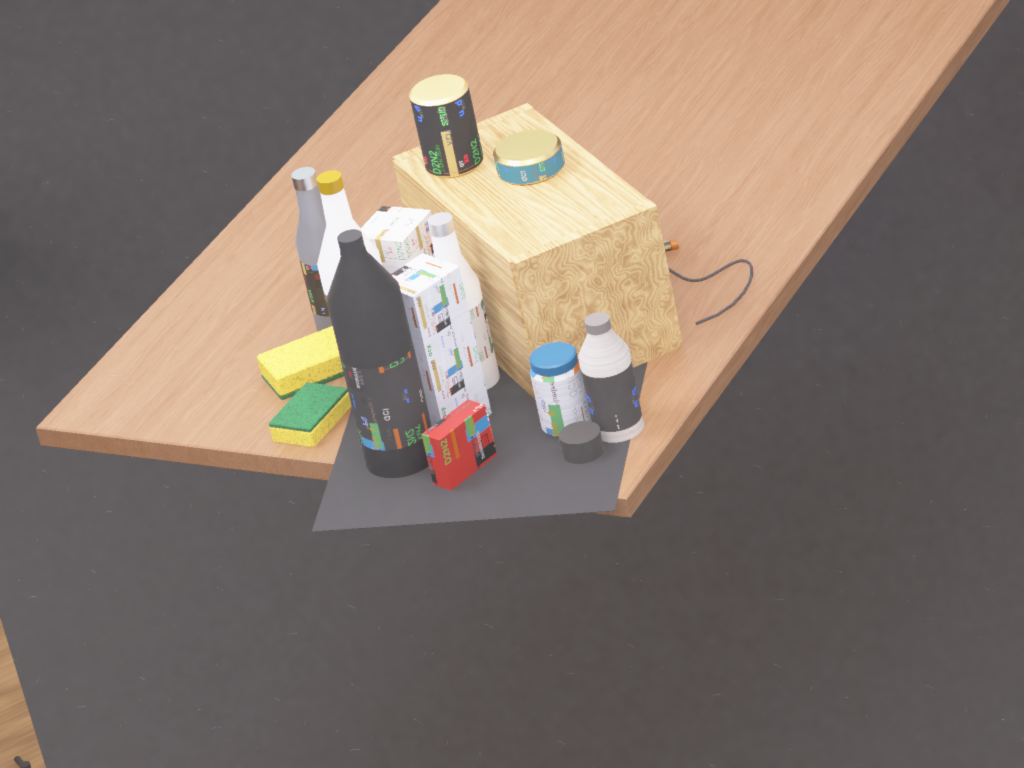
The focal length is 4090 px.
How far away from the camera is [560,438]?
15.805ft

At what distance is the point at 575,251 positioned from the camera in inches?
191.66

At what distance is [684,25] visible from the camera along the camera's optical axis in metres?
5.723

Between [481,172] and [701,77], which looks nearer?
[481,172]

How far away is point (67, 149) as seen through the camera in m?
7.600

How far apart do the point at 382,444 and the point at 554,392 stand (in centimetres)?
21.3

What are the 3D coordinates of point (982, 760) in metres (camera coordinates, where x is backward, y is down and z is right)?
(-5.556, 0.512, 0.640)

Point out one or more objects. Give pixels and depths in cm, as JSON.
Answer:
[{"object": "jar", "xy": [558, 386], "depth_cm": 482.6}]

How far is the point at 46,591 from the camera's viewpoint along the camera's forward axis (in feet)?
20.800

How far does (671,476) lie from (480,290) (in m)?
1.395

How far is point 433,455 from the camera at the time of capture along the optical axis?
4804 millimetres

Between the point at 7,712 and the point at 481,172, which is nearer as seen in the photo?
the point at 7,712

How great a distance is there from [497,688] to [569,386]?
1.163 metres

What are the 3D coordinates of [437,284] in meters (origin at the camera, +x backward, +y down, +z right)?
(-4.818, -0.117, -0.088)

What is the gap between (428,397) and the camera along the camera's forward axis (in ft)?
16.010

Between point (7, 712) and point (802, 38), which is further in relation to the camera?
point (802, 38)

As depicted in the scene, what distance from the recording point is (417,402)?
190.19 inches

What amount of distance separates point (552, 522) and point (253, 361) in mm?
1179
